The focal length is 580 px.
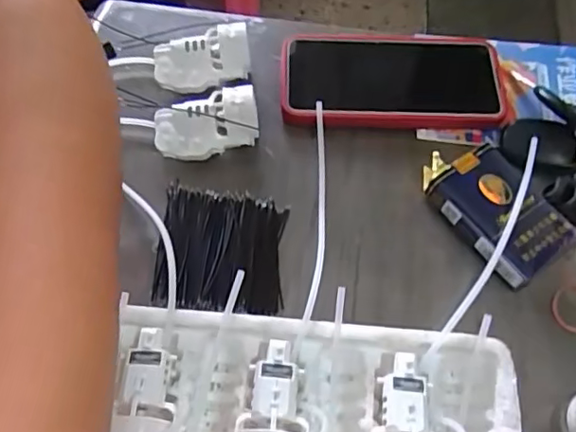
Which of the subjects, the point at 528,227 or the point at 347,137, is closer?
the point at 528,227

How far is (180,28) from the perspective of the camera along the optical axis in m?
0.410

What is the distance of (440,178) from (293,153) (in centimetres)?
10.1

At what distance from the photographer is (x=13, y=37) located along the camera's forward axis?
23.4 cm

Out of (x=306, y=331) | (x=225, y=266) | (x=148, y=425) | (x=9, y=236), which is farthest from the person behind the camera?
(x=225, y=266)

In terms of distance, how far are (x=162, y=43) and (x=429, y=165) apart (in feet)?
0.678

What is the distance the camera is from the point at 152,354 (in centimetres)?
29.1

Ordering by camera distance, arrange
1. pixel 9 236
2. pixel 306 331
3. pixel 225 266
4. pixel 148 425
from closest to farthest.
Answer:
pixel 9 236 < pixel 148 425 < pixel 306 331 < pixel 225 266

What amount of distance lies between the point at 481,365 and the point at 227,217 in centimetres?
17.3

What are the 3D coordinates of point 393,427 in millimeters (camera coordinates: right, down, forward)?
(51, 103, 280)

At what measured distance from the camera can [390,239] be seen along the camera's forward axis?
37.8 cm

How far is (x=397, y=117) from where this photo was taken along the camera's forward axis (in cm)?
40.8

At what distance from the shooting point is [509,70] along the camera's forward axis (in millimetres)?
438

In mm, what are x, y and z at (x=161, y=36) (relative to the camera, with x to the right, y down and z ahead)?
(-90, -128, 412)

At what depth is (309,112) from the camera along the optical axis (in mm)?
403

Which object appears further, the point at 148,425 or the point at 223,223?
the point at 223,223

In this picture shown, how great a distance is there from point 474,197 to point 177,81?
0.710 ft

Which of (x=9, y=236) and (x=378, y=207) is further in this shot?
(x=378, y=207)

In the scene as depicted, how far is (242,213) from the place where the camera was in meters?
0.371

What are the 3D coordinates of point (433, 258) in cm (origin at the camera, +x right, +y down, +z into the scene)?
(9.5, 2.7, 37.6)

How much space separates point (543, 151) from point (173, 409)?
30.1 cm

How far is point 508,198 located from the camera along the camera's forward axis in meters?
0.365

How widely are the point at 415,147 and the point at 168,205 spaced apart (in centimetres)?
17.8
